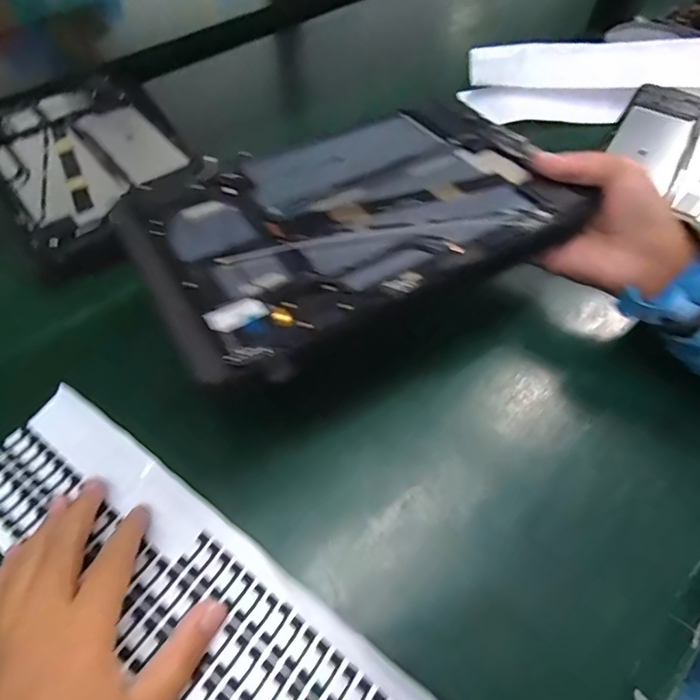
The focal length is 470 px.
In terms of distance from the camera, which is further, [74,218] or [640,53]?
[640,53]

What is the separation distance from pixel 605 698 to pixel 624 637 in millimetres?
29

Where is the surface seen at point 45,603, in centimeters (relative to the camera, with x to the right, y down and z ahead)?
(-12.9, 10.7, 19.8)

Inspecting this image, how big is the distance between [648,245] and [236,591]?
291mm

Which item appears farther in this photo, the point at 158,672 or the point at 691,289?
the point at 691,289

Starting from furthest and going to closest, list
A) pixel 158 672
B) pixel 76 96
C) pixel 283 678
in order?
pixel 76 96 → pixel 283 678 → pixel 158 672

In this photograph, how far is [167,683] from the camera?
0.191 m

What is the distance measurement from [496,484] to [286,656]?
5.54 inches

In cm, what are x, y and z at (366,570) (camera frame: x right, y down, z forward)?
(0.9, 11.2, 23.8)

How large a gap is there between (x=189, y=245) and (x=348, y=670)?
0.715 ft

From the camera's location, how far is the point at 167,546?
9.53 inches

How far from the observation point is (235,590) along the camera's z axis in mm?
231

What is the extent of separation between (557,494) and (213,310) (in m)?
0.214

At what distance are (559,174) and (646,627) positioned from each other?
0.805ft

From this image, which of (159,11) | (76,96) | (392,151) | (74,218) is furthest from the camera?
(159,11)

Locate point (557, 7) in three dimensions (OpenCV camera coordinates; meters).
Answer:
(0.429, -0.708, 0.967)

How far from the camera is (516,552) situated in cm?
24.9

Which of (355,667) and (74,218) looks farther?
(74,218)

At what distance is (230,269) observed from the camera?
23.3 centimetres

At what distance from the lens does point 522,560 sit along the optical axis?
24.6 cm

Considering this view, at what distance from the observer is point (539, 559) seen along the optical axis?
247 mm

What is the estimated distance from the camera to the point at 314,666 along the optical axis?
21.4 cm

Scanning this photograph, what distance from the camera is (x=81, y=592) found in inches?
7.97
